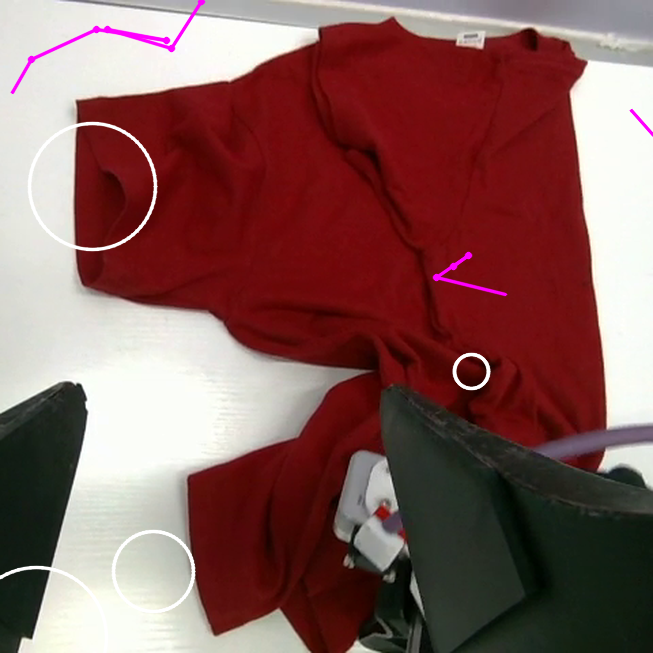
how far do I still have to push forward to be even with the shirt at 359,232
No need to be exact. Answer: 10 inches.
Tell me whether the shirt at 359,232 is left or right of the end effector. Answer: Right.
